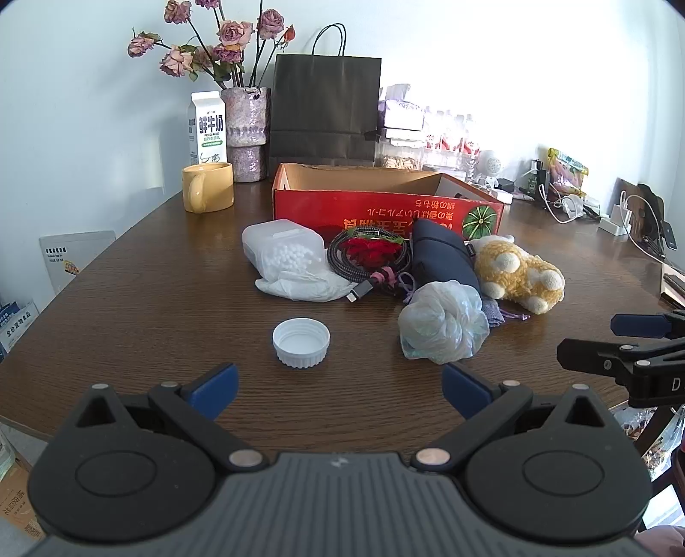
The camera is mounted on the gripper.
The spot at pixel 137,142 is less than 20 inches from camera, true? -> nope
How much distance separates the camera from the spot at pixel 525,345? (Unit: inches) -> 10.0 inches
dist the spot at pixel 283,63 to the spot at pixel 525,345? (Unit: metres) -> 0.748 metres
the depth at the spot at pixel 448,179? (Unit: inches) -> 23.0 inches
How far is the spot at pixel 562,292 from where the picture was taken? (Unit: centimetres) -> 27.7 centimetres
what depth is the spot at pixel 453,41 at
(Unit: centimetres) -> 67.8 centimetres
